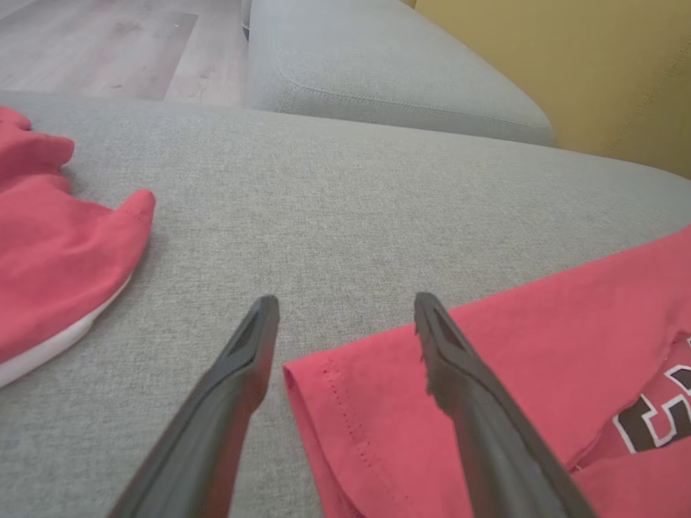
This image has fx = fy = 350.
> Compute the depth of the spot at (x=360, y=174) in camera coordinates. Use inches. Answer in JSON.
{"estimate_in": 10.9}
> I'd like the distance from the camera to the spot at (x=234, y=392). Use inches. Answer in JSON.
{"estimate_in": 2.8}
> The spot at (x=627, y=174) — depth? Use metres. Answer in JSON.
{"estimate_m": 0.437}
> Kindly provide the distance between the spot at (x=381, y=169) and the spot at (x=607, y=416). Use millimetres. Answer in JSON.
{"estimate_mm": 219}
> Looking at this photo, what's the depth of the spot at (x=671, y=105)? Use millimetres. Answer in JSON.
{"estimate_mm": 586}
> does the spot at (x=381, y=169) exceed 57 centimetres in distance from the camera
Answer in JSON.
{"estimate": false}
